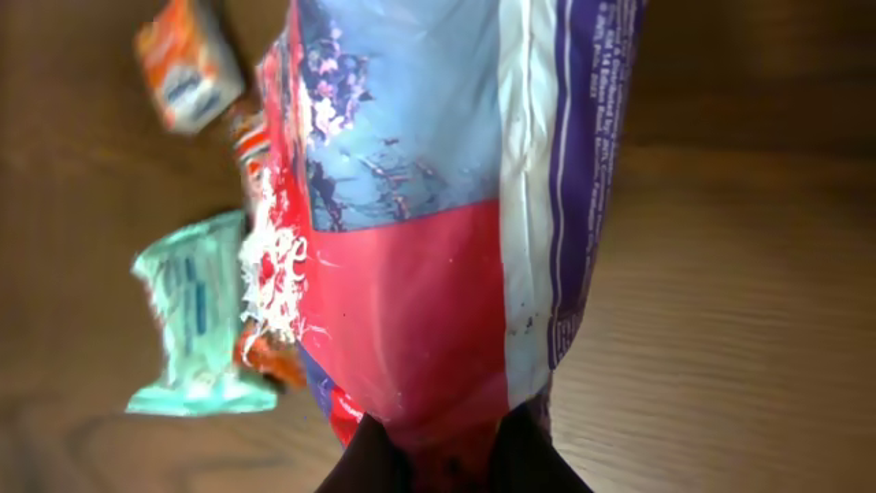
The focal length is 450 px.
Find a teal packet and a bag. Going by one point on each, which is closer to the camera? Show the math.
Teal packet: at (186, 267), depth ≈ 26.8 cm
Bag: at (445, 100), depth ≈ 6.2 cm
Comparison: 6.2 < 26.8
Closer to the camera: bag
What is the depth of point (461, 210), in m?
0.066
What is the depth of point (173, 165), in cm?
32.1
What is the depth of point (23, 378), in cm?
37.1
